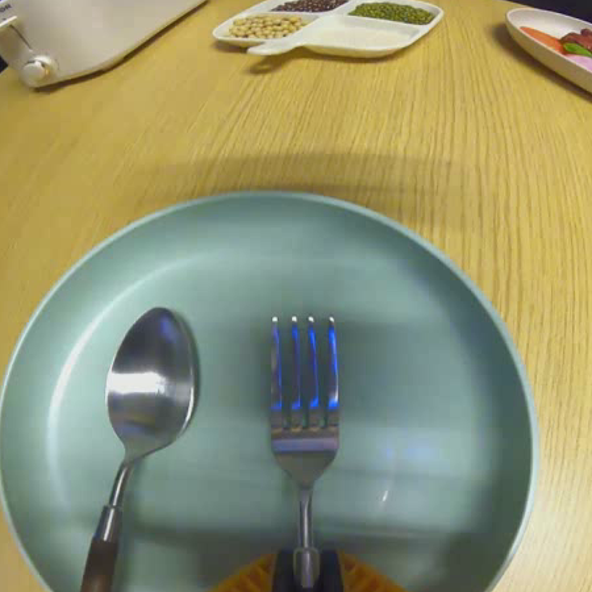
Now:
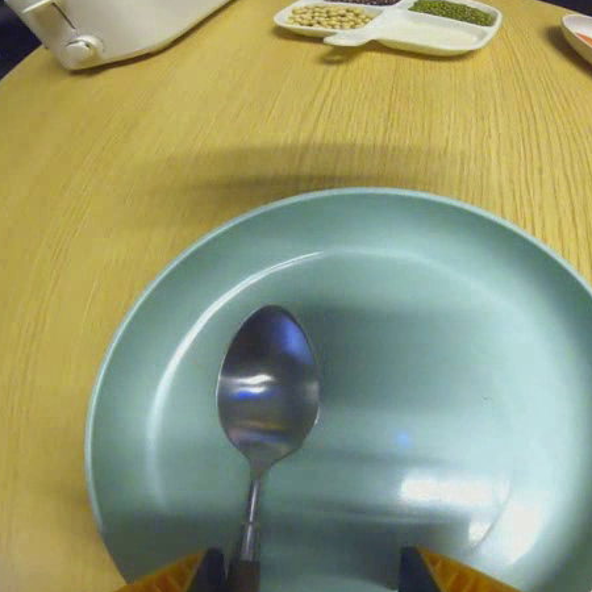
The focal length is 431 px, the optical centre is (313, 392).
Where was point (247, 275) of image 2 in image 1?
[140, 278]
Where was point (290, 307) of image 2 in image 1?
[176, 308]
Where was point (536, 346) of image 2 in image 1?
[419, 343]
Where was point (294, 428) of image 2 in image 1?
[163, 422]
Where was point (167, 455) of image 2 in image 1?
[65, 449]
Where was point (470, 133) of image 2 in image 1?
[381, 132]
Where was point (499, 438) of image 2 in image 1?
[375, 437]
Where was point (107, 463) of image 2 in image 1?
[13, 456]
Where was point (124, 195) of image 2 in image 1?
[56, 207]
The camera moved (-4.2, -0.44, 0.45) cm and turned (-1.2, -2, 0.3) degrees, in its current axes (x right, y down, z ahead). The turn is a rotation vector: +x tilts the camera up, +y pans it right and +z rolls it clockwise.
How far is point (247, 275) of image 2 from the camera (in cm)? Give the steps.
Match in image 1: (140, 278)
Lens distortion: too large to triangulate
Estimated depth ≈ 16.6 cm
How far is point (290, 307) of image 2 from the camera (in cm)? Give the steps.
Match in image 1: (176, 308)
Lens distortion: too large to triangulate
Estimated depth ≈ 16.8 cm
